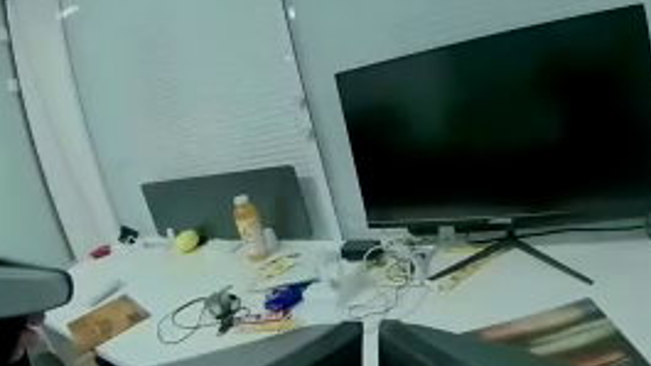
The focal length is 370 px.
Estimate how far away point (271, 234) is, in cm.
112.3
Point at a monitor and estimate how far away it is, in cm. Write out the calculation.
Position in the image: (534, 124)
Endpoints: (488, 36), (525, 222)
Span in the image = sqrt((525 - 488)**2 + (222 - 36)**2) = 190 px
True span ~ 35.7 cm
Depth = focal length * true span / span in the image = 370 * 35.7 / 190 = 69.5 cm
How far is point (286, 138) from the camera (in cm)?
105.5
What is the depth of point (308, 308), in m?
0.74
